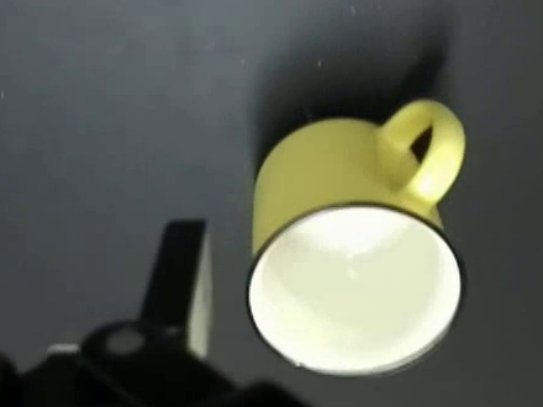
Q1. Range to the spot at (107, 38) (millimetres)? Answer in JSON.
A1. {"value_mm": 419}

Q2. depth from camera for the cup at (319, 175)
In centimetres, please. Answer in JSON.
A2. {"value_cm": 39.4}

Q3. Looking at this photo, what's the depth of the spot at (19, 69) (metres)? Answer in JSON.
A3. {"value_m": 0.427}

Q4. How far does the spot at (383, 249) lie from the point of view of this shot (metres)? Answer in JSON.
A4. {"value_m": 0.383}

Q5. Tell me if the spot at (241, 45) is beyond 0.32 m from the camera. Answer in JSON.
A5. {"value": true}

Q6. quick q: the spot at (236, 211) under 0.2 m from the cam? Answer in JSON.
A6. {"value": false}

